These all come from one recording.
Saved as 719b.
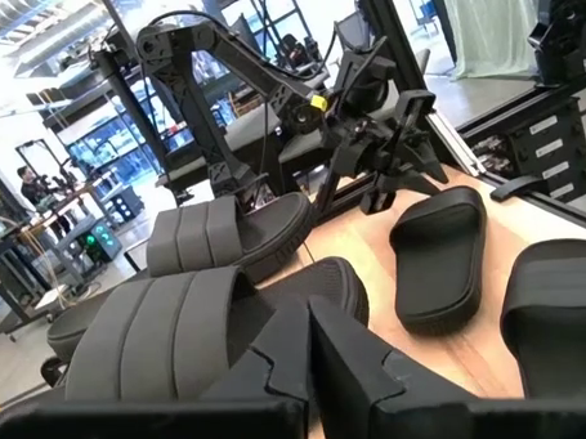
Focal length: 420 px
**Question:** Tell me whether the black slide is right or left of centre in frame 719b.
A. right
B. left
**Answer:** A

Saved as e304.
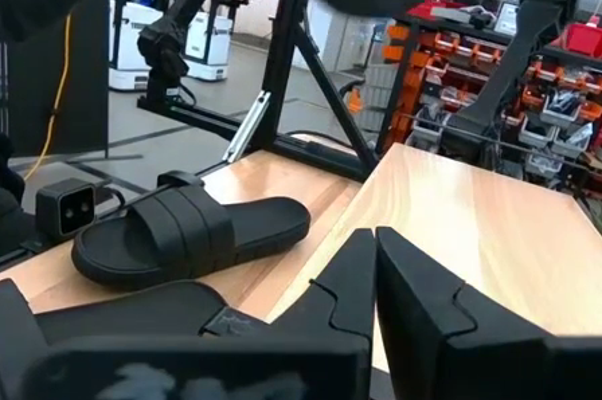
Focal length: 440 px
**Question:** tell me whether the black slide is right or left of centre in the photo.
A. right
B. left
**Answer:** B

